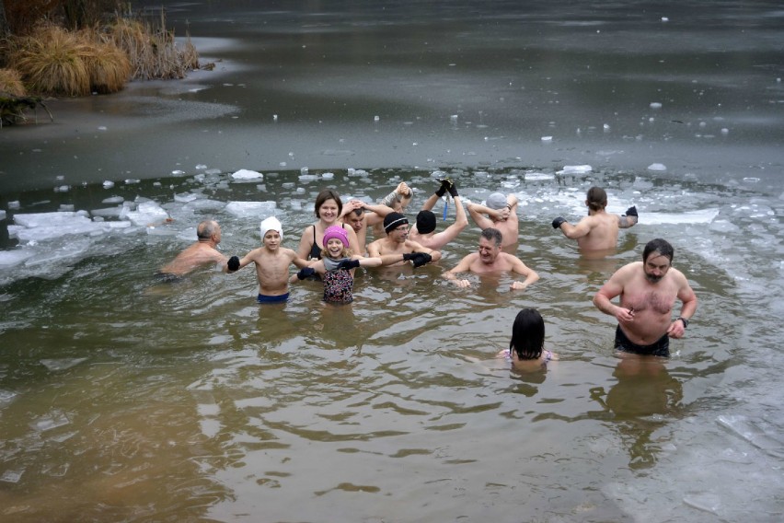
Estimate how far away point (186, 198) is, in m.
11.69
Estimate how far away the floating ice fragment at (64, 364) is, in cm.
712.1
